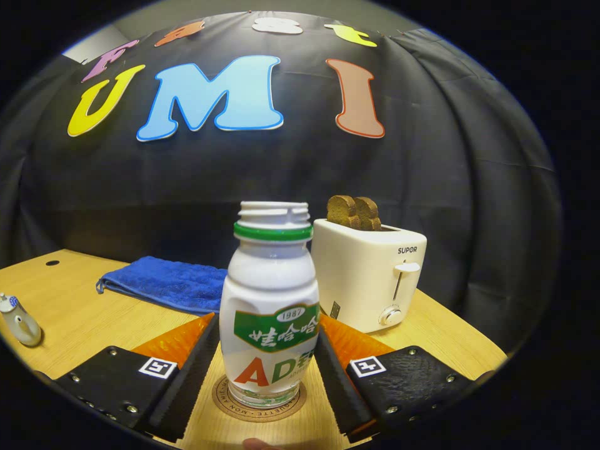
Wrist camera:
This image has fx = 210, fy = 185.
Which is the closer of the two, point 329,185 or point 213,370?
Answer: point 213,370
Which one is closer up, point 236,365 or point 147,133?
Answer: point 236,365
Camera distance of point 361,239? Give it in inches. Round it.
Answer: 9
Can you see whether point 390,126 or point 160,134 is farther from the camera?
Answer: point 390,126
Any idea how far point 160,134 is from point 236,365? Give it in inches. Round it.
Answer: 19
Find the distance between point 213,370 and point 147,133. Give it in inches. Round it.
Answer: 21
